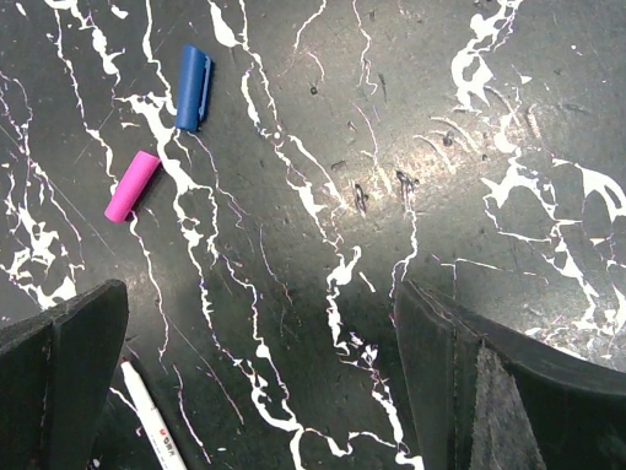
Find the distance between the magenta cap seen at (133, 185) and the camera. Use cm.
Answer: 24.8 cm
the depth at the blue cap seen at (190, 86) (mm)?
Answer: 239 mm
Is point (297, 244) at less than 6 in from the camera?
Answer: no
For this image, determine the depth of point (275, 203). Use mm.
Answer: 239 mm
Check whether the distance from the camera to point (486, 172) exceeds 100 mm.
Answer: yes
